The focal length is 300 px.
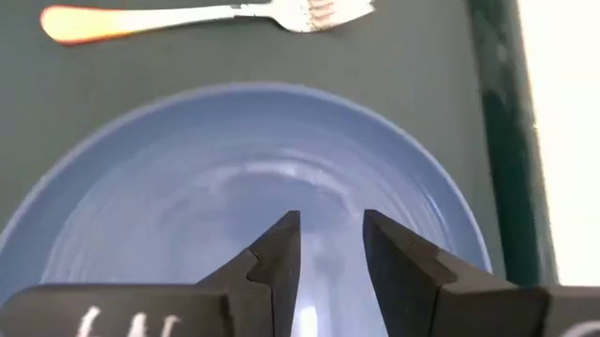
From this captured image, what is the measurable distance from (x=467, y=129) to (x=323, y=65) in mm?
98

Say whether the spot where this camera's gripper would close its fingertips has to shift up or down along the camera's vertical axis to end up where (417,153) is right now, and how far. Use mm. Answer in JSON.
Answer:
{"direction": "up", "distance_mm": 28}

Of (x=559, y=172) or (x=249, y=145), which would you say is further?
(x=559, y=172)

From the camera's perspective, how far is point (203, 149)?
0.507 ft

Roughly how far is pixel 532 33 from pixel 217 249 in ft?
0.792

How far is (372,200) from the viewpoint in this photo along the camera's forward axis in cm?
17.1

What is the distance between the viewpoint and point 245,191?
0.163 metres

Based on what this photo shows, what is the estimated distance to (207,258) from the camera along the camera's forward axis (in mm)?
159

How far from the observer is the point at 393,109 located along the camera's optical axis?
18.2cm

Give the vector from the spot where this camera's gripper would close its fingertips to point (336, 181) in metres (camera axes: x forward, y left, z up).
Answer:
(0.060, -0.008, 0.013)

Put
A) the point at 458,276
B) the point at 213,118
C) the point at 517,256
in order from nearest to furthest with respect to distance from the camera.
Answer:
the point at 458,276 < the point at 213,118 < the point at 517,256

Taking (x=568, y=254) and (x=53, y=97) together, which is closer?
(x=53, y=97)

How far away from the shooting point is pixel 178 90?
0.540 feet

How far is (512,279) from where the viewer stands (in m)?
0.193

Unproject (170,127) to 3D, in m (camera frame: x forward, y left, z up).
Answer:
(0.147, 0.064, 0.021)

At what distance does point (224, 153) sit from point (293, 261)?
0.090m

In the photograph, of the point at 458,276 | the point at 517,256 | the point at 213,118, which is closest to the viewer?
the point at 458,276

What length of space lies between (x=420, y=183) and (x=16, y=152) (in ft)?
0.697

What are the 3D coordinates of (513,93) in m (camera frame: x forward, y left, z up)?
(0.191, -0.134, 0.049)

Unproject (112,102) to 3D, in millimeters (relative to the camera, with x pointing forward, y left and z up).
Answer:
(160, 101, 36)

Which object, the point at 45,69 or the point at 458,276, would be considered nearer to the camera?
the point at 458,276

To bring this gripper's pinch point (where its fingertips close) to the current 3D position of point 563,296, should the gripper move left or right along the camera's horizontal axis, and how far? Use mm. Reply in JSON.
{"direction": "right", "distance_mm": 19}

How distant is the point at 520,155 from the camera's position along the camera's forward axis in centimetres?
18.9

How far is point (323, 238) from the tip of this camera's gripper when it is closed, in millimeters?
63

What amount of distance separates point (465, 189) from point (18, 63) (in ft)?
0.849

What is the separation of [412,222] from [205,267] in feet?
0.381

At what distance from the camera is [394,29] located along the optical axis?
18.2cm
